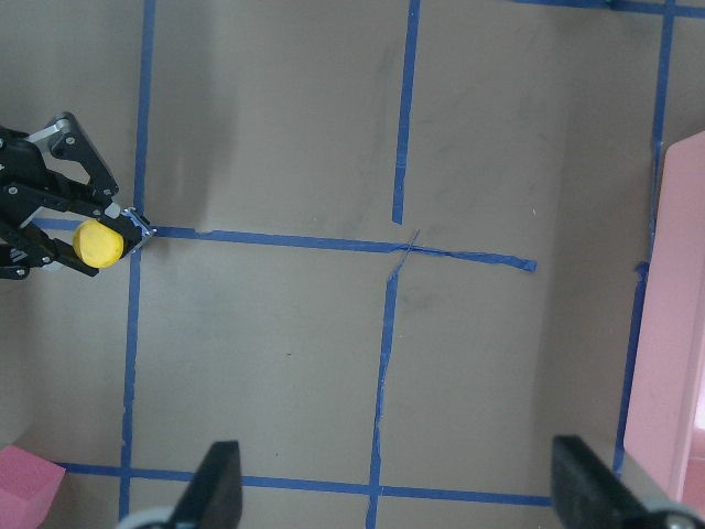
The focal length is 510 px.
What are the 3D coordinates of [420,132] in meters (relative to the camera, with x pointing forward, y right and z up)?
(0.473, 0.061, 0.123)

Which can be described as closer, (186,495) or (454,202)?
(186,495)

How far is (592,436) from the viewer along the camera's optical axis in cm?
49.7

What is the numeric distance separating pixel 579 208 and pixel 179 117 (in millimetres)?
382

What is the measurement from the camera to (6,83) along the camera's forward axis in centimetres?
46.8

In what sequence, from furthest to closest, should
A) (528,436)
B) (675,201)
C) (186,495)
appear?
1. (528,436)
2. (675,201)
3. (186,495)

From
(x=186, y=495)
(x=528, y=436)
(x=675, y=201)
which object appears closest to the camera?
(x=186, y=495)

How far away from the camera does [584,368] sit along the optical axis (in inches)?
19.35

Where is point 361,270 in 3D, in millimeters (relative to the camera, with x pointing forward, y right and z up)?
(483, 8, -4)

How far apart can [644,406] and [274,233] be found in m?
0.373

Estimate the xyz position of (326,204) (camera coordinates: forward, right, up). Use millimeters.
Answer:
(478, -25, 58)

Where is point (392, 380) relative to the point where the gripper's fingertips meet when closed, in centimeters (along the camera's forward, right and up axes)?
(33.1, 2.5, -5.2)

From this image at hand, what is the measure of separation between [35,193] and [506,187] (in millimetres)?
380

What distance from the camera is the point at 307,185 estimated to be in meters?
0.477

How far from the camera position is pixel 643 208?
0.479 meters

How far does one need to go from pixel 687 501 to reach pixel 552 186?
0.986 feet

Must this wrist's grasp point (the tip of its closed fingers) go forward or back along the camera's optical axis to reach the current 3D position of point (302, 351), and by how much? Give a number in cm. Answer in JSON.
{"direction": "forward", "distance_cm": 32.9}

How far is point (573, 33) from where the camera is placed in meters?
0.466

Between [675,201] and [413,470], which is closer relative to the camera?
[675,201]

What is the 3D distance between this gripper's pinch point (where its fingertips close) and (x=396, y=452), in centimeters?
36.0

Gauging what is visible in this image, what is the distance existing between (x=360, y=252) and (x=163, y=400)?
0.237m

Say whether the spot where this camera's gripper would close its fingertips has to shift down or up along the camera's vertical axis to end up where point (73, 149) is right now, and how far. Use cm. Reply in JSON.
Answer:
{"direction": "up", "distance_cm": 13.7}

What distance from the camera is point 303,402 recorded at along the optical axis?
0.493 meters

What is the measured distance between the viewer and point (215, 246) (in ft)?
1.578

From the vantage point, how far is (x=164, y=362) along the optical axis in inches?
19.27

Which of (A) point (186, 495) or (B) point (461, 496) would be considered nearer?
(A) point (186, 495)

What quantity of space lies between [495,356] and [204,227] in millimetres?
302
